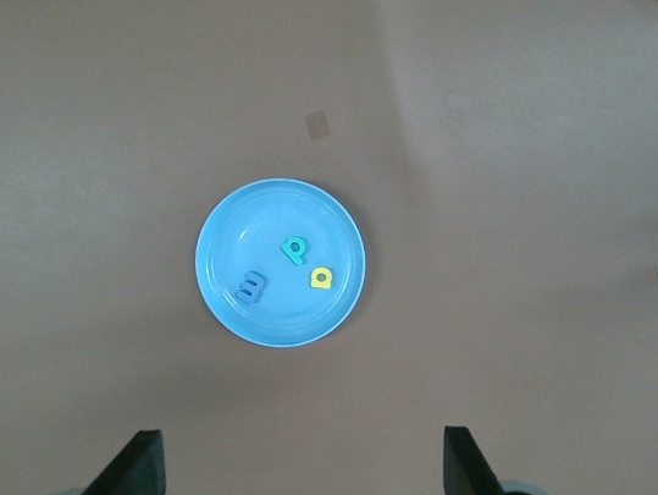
depth reading for the surface at (309, 17) ... 0.546m.
point-to-point distance the surface at (298, 81)–the surface at (567, 284) ... 0.402m.
spatial distance the surface at (361, 50) to the surface at (92, 258) ... 0.408m.
the surface at (219, 141) camera distance ... 0.563m.
the surface at (158, 380) range from camera ... 0.594m.
